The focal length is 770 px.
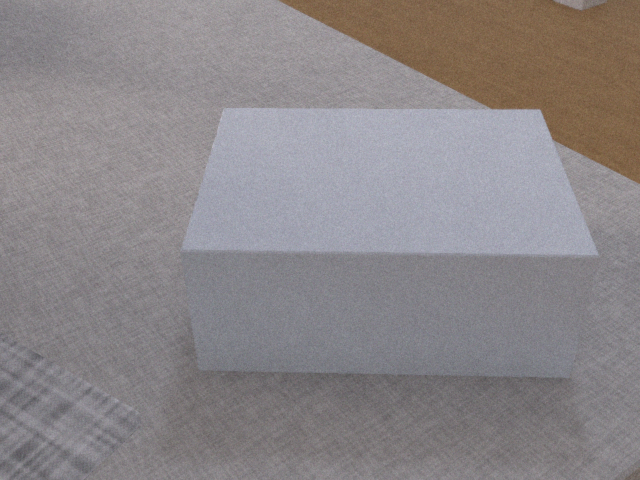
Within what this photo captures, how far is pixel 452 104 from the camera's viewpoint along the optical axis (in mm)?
609

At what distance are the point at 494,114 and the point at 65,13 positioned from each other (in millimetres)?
523

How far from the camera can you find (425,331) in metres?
0.360

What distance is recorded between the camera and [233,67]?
2.200 feet

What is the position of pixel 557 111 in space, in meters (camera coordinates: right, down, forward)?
(0.746, -0.404, 2.417)

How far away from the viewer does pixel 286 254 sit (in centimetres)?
33.6

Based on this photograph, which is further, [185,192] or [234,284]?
[185,192]

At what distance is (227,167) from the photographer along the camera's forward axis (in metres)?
0.392

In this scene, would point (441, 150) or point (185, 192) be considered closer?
point (441, 150)

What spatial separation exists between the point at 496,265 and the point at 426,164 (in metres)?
0.079

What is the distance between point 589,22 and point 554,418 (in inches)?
116.48

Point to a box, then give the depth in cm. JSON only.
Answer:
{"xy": [387, 245], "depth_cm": 33.8}

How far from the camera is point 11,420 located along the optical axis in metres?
0.359

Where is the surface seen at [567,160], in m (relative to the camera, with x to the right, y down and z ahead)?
(0.173, -0.056, 0.538)

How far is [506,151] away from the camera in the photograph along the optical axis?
0.401 m

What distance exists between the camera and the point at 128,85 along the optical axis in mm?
645

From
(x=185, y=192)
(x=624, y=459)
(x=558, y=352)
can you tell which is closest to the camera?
(x=624, y=459)

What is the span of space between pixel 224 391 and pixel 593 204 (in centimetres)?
27.1
